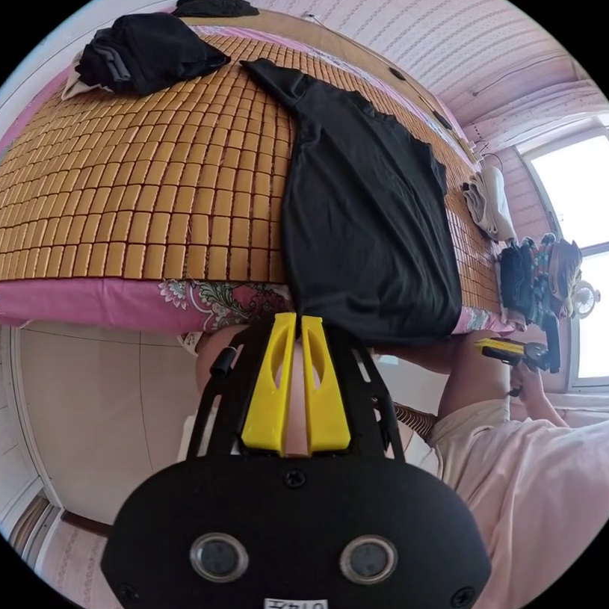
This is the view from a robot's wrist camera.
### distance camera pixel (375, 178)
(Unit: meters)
0.393 meters

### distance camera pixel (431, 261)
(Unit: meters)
0.429 meters

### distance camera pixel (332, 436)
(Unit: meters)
0.059 meters

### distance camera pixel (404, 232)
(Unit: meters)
0.404 meters

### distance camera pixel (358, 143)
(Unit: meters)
0.394 meters

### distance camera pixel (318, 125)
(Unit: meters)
0.340 meters

